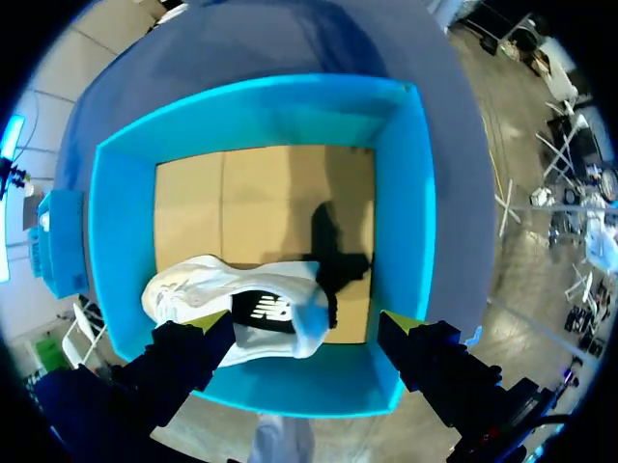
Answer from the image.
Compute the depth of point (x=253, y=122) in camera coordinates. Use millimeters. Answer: approx. 187 millimeters
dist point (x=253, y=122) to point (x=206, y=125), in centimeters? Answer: approx. 5.4 centimeters
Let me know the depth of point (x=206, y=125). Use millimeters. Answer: approx. 180 millimeters
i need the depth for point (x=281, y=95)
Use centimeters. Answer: approx. 13.8 centimeters
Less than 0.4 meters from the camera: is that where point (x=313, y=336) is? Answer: yes
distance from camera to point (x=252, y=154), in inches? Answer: approx. 10.4 inches
